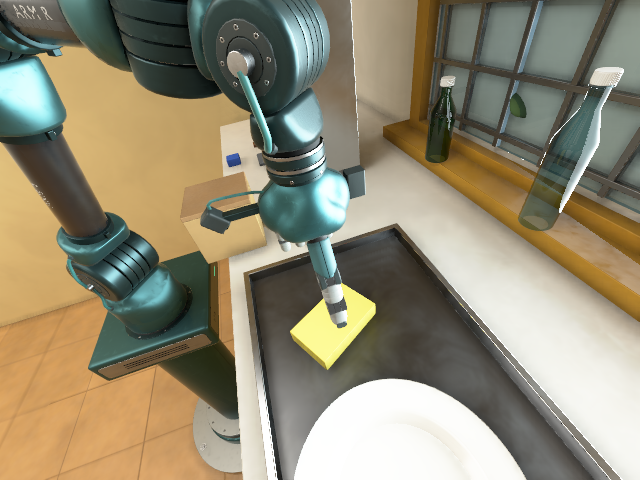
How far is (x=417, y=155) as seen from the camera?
86.4cm

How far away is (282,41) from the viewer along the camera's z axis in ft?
0.543

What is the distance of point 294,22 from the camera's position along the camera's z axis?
0.556 feet

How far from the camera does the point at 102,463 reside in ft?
3.897

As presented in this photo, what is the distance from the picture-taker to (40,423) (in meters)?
1.354

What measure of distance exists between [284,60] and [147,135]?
1.598m

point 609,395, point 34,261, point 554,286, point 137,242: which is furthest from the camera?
point 34,261

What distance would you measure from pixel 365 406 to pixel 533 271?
407 mm

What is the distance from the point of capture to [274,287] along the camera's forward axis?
0.565 meters

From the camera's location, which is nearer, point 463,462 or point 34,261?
point 463,462

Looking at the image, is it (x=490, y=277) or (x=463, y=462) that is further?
(x=490, y=277)

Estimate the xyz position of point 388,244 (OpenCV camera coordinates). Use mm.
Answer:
(153, 10, 607)

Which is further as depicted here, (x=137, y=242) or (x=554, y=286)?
(x=137, y=242)

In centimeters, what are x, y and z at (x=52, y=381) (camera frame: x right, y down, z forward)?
(-149.0, 78.8, 151.4)

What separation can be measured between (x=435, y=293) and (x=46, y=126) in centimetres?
63.5

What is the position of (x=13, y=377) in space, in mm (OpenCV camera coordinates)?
(-1770, 794, 1569)

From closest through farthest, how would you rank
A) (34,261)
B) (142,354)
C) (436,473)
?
(436,473), (142,354), (34,261)

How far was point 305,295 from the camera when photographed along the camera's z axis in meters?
0.538

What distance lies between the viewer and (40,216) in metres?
1.519

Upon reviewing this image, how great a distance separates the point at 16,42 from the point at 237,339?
46.2 centimetres

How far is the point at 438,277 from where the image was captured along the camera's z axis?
19.50 inches

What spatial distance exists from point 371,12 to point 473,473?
1387 mm

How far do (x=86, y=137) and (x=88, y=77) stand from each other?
286 millimetres
